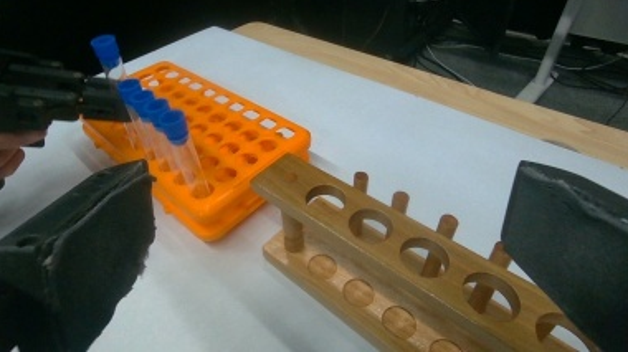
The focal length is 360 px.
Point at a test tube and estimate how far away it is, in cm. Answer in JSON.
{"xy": [182, 157], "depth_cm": 23.9}
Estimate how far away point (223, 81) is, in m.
0.49
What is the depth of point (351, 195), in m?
0.20
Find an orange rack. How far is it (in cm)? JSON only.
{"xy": [243, 136], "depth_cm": 32.2}
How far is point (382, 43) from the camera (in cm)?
163.2
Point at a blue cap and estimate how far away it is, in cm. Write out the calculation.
Pixel: (172, 119)
Edges: (167, 111), (183, 142)
Apparent size = sqrt((183 - 167)^2 + (142 - 111)^2) = 35 px
Actual size ≈ 2.2 cm
Depth = focal length * actual size / apparent size = 360 * 2.2 / 35 = 22.6 cm
